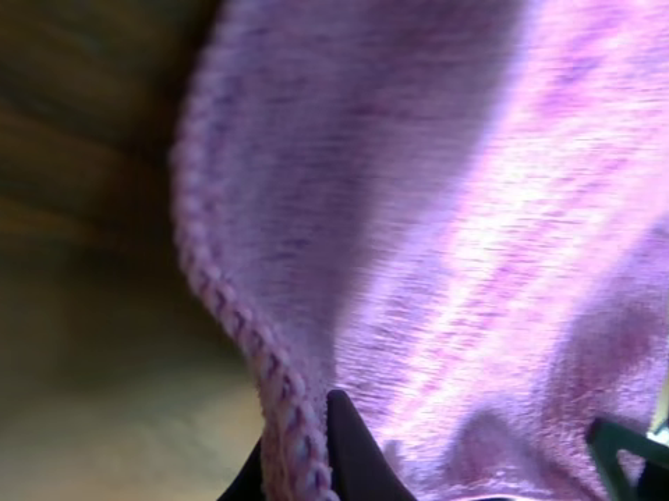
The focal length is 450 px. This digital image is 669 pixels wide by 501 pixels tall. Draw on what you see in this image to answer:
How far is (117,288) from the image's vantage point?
67 mm

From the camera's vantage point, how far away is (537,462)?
22.7cm

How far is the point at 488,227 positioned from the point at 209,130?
82 millimetres

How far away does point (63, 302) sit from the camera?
2.46 inches

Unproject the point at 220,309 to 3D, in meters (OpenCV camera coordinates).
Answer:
(-0.018, 0.010, 0.072)

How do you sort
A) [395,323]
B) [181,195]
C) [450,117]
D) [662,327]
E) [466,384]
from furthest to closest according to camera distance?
1. [662,327]
2. [466,384]
3. [395,323]
4. [450,117]
5. [181,195]

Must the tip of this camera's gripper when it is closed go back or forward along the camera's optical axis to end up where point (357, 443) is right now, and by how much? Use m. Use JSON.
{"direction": "back", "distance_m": 0.028}

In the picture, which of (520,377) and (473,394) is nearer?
(473,394)

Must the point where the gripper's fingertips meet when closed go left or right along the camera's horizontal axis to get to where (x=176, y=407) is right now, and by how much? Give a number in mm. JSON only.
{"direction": "left", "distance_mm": 26}

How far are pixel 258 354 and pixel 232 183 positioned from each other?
28 millimetres

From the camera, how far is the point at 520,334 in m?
0.168

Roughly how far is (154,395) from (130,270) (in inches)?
1.23

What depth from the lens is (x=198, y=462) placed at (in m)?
0.107

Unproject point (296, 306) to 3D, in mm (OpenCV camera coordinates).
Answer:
(-8, 11, 88)

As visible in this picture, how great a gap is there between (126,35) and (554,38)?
82mm

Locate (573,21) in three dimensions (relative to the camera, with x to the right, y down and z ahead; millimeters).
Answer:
(48, -46, 93)

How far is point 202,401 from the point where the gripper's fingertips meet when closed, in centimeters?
2.2

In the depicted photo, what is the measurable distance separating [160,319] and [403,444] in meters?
0.095

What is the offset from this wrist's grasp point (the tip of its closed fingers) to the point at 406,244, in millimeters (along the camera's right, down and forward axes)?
(22, -35, 5)

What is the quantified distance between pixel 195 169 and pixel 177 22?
0.72 inches

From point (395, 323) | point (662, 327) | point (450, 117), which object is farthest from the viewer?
point (662, 327)

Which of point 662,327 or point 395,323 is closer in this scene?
point 395,323

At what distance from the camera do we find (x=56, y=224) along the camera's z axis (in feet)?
0.184

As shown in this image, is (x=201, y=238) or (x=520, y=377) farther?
(x=520, y=377)

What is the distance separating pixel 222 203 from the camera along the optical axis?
6.8 centimetres

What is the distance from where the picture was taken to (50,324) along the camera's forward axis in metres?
0.063

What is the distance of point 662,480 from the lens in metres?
0.239
